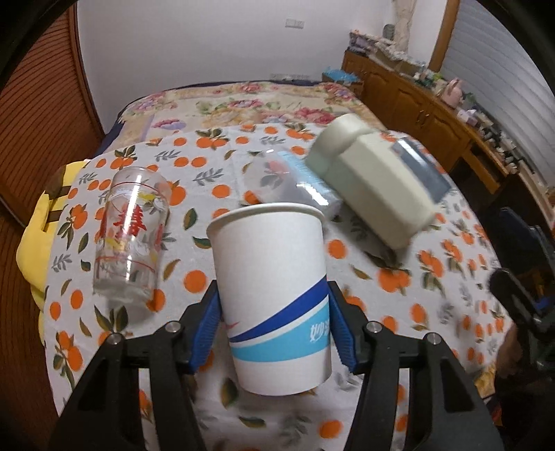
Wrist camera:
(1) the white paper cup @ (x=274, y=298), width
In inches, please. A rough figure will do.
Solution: Best guess: 2 in.
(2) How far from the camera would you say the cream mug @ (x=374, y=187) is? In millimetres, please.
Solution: That's 178 mm.
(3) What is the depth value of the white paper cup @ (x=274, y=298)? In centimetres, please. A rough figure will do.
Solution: Roughly 8 cm.
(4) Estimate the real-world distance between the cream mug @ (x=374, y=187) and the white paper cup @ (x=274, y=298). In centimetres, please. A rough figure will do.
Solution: That's roughly 15 cm.
